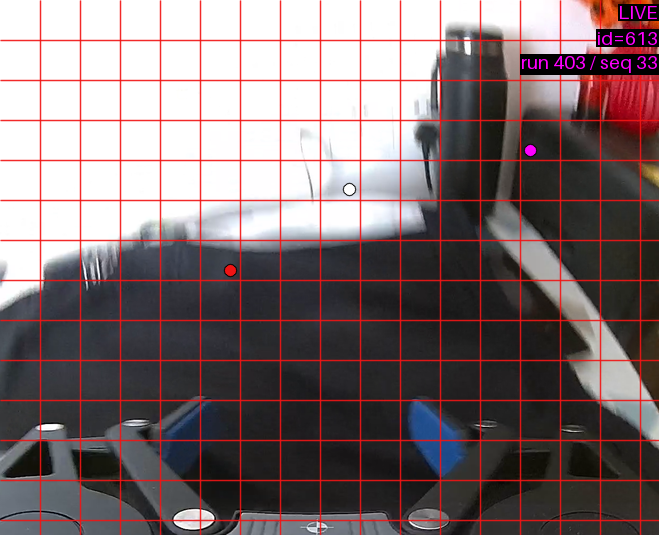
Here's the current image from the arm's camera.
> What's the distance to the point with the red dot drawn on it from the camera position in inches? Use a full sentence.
Along the camera's viewing axis, the point with the red dot drawn on it is 14.9 in out.
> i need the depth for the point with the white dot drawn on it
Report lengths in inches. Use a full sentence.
Measured from the camera, the point with the white dot drawn on it is 21.2 in away.
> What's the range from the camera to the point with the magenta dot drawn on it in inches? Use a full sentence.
The distance from the camera to the point with the magenta dot drawn on it is 18.5 in.
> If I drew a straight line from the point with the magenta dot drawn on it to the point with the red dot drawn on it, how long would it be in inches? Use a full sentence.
The point with the magenta dot drawn on it and the point with the red dot drawn on it are 16.0 in apart.
